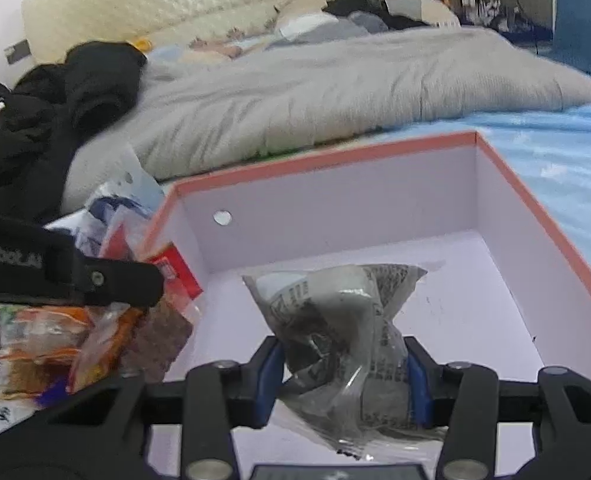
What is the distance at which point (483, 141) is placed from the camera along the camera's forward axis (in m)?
0.37

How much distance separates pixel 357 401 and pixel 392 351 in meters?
0.02

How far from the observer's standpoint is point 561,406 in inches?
2.61

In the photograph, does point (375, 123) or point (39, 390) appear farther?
point (375, 123)

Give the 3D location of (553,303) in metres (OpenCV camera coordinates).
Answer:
(0.181, 0.045, 0.268)

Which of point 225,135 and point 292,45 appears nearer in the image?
point 225,135

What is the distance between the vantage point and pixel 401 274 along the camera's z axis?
0.14m

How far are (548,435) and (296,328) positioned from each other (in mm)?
83

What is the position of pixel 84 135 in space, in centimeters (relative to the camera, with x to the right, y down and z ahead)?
(-39.3, -19.2, 72.6)

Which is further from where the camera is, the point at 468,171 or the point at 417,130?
the point at 417,130

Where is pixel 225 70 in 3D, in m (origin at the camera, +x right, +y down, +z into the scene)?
(-0.160, -0.371, 0.903)

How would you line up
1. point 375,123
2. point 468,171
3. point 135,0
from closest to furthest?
point 468,171
point 375,123
point 135,0

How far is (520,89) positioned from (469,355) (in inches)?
20.52

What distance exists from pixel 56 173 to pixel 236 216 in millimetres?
442

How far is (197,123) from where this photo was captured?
2.307ft

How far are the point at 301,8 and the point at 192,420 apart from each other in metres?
1.80

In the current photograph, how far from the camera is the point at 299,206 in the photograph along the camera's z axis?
0.44 meters

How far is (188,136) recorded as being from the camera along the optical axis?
0.69 metres

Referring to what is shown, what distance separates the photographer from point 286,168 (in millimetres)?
418

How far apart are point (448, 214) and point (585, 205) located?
186 mm

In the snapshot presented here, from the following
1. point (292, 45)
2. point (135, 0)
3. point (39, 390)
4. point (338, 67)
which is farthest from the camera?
point (135, 0)

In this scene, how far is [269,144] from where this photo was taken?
688 mm

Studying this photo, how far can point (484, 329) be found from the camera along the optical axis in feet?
1.11
